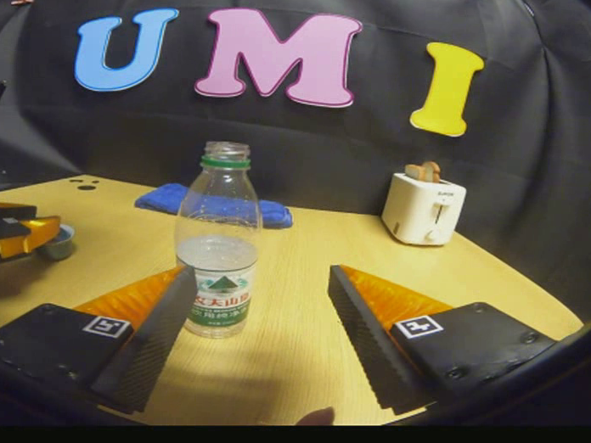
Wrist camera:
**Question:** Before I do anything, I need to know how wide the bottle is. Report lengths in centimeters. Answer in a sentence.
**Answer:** In reality, the bottle is 6.2 cm wide.

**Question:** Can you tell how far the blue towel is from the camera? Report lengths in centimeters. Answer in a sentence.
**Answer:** The distance from the camera to the blue towel comes out to 61.2 cm.

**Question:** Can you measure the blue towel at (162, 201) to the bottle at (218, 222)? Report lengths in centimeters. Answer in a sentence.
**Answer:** The blue towel at (162, 201) and the bottle at (218, 222) are 45.4 cm apart.

